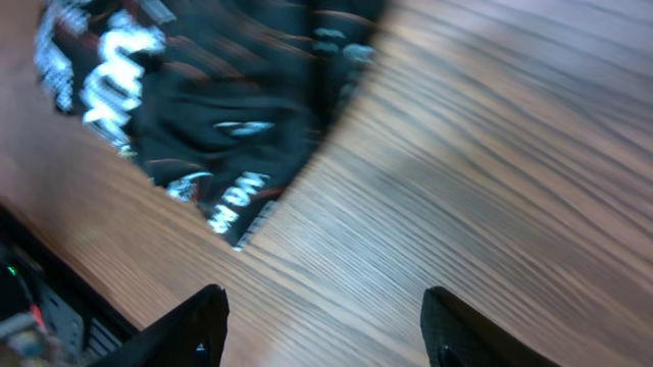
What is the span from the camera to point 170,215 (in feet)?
0.90

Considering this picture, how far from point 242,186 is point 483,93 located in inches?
5.66

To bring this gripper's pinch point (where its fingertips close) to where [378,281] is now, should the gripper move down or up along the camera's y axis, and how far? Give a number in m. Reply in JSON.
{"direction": "down", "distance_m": 0.028}

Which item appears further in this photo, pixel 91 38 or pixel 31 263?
pixel 31 263

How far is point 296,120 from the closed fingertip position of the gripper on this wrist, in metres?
0.10

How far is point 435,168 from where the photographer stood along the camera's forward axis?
0.571 feet

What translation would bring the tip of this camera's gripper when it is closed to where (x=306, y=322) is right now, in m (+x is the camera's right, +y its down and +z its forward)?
(-0.012, 0.069, 0.149)

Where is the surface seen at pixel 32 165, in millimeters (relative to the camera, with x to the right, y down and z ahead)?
(-309, -18, 347)

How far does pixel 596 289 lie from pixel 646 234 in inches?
1.31

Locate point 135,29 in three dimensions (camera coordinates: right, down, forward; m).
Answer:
(-0.109, -0.089, 0.189)

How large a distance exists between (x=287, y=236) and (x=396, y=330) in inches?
3.72

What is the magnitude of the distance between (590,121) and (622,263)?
0.223ft

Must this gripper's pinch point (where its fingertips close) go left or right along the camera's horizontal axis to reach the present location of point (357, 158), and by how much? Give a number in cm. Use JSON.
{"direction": "right", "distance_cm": 2.0}

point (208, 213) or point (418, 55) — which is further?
point (208, 213)

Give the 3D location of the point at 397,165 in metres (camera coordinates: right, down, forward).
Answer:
(0.041, -0.009, 0.182)

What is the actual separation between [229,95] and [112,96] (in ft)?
0.31

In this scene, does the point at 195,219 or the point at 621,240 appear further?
the point at 195,219

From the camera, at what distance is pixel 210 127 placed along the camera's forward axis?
190mm

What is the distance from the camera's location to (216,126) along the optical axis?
0.19 m

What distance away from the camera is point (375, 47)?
0.17 metres

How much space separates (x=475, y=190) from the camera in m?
0.17

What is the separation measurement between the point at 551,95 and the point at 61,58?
0.947 ft

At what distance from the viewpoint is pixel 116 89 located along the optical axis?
0.21m

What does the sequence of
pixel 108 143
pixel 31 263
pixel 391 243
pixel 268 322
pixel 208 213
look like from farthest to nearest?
pixel 31 263 > pixel 108 143 > pixel 268 322 > pixel 208 213 > pixel 391 243

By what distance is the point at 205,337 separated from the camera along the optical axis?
7.9cm

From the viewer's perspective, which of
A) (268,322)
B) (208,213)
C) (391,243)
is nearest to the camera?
(391,243)

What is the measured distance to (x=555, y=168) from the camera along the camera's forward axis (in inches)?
5.96
